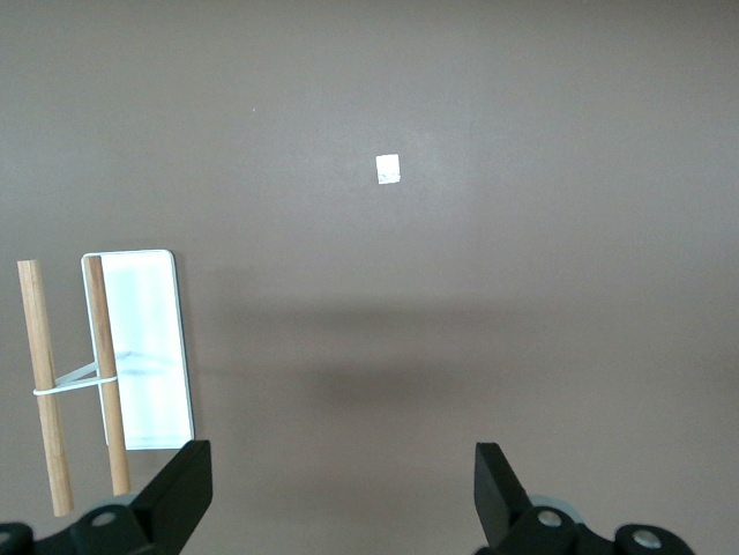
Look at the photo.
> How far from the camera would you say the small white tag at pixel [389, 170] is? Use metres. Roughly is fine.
0.50 metres.
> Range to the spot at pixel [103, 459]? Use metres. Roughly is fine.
0.56 metres.
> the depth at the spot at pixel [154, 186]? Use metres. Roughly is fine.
0.51 metres.
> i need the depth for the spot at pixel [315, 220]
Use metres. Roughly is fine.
0.51 metres.
